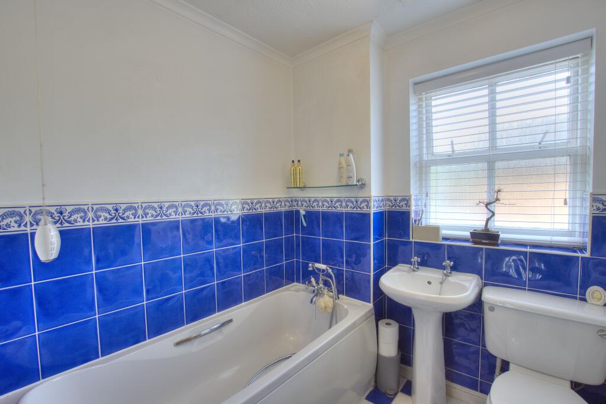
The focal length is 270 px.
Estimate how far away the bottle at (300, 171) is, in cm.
204.1
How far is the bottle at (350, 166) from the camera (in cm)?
175.7
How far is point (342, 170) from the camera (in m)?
1.77
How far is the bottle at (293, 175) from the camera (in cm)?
208.9
